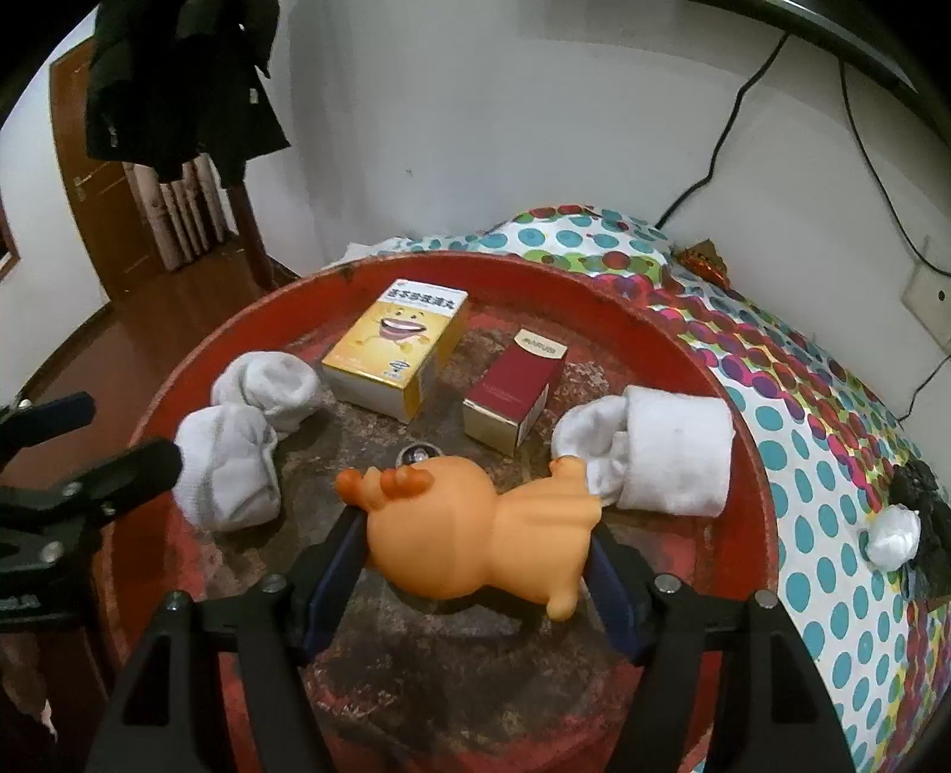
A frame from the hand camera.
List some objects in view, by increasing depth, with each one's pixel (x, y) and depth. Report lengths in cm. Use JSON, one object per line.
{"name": "small round metal object", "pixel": [273, 583], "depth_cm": 6.9}
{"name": "small round metal object", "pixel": [665, 583], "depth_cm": 7.1}
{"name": "white sock", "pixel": [227, 481], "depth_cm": 12.4}
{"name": "dark red box", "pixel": [499, 411], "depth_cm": 16.2}
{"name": "yellow medicine box", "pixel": [388, 361], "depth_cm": 18.0}

